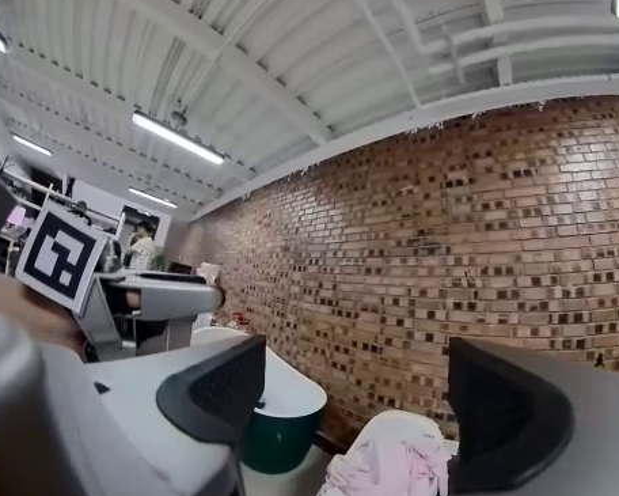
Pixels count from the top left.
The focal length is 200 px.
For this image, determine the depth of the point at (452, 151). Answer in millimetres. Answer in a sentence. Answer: The camera is 1046mm from the point at (452, 151).
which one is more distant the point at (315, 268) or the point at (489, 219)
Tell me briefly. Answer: The point at (315, 268), by depth.
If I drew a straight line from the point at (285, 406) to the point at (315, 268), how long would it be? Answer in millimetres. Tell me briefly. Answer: Around 1126mm.
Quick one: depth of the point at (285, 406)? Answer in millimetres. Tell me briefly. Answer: Close to 1409mm.
